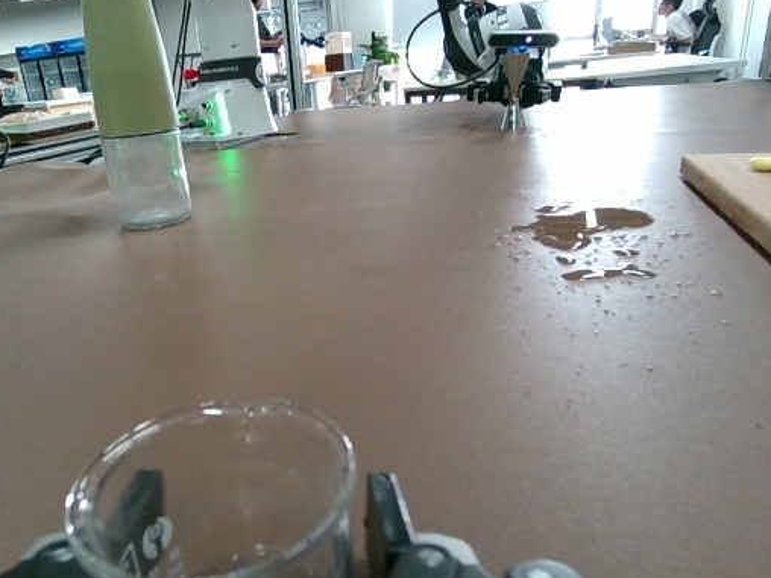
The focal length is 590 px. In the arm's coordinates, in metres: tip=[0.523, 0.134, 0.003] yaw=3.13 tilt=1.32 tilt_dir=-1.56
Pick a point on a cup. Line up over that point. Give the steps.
Cup: pixel (207, 522)
Going straight down, the gripper lands at: (265, 500)
Error right in the picture: about -0.013 m
Error up in the picture: about -0.016 m
Picture right, in the arm's axes = (cos(yaw), sin(yaw)) = (cos(3.13), sin(3.13)) = (-1.000, 0.012)
Picture up, in the arm's axes = (-sin(yaw), cos(yaw)) = (-0.012, -1.000)
Move = error right * picture right + error up * picture up = -0.013 * (-1.000, 0.012) + (-0.016) * (-0.012, -1.000) = (0.013, 0.016) m
Target = tip + move = (0.523, 0.134) + (0.013, 0.016) = (0.536, 0.150) m
Distance to move = sqrt(0.013^2 + 0.016^2) = 0.021 m
Lined up before the move (within 0.02 m)? 0.021 >= 0.02, so no
